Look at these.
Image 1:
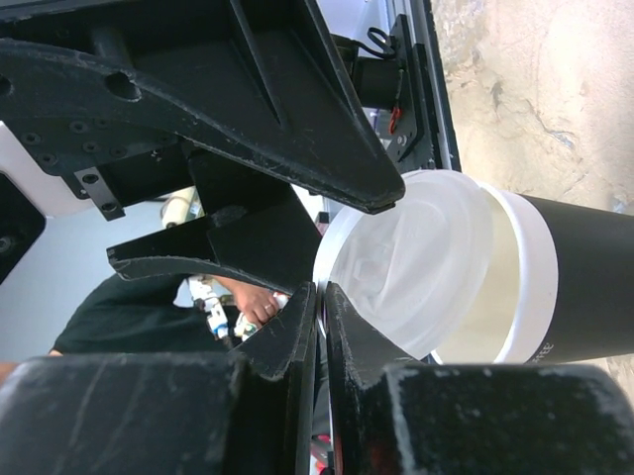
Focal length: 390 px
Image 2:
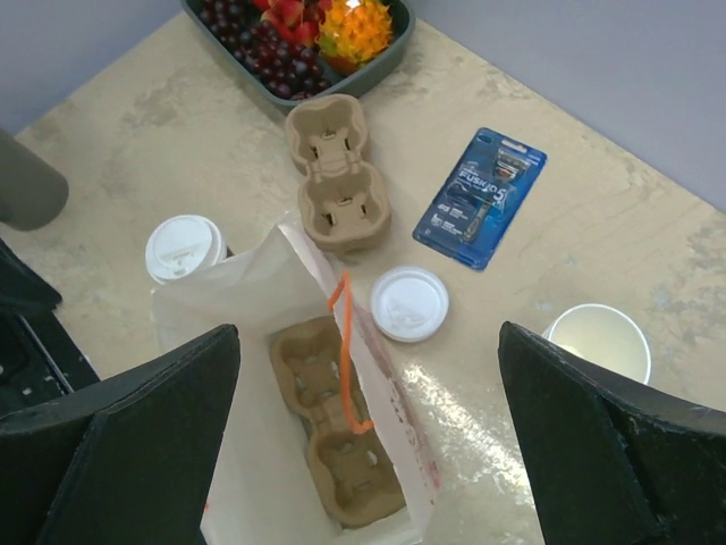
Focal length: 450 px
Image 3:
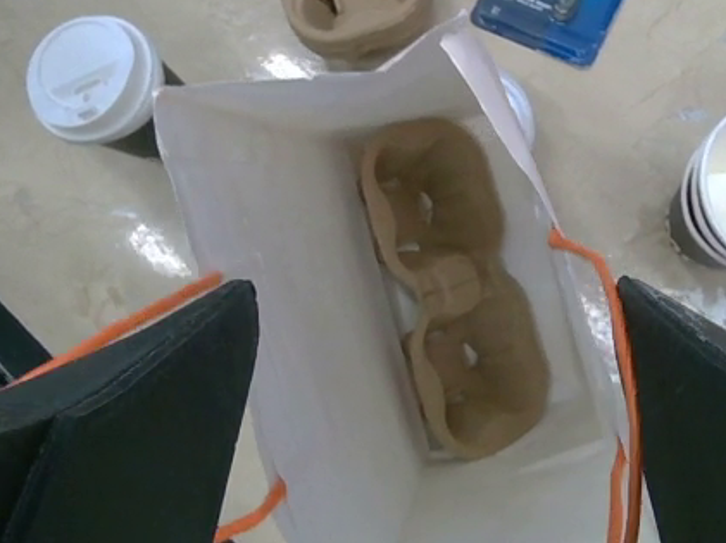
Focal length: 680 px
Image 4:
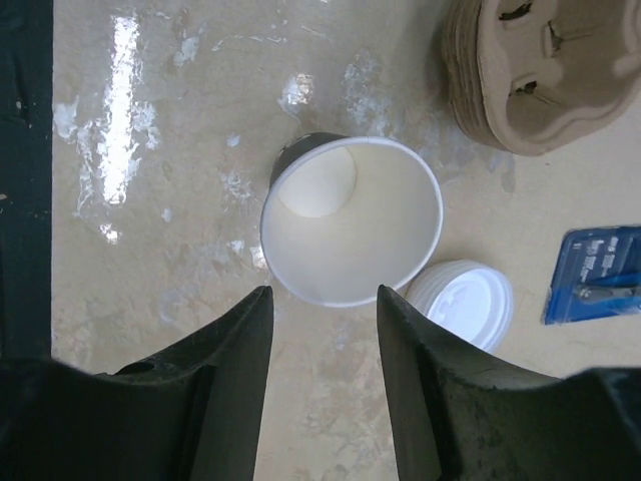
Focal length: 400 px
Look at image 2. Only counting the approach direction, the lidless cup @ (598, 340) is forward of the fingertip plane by 13.5 centimetres.
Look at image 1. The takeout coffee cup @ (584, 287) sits 10.1 centimetres from the gripper's fingertips.
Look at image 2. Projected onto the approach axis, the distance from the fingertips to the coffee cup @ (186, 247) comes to 24.8 centimetres.
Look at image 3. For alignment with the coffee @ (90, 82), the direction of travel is left.
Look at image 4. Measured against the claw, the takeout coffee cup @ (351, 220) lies right.
